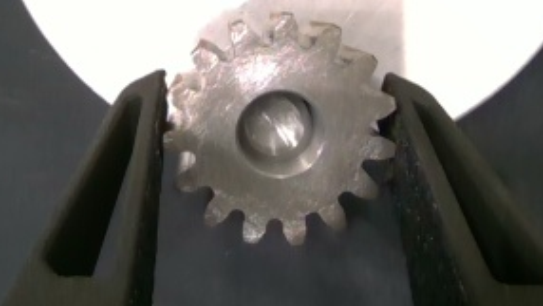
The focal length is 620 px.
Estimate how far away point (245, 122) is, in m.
0.120
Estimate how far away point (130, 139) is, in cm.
10.9
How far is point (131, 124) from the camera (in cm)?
11.2
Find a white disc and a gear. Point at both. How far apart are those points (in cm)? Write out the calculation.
White disc: at (450, 2), depth ~ 14.1 cm
Gear: at (278, 105), depth ~ 12.0 cm
Difference in the image plane ~ 4.8 cm
Depth difference = 14.1 - 12.0 = 2.1 cm
Straight-line distance = sqrt(difference in the image plane**2 + depth difference**2) = sqrt(4.8**2 + 2.1**2) = 5.2 cm
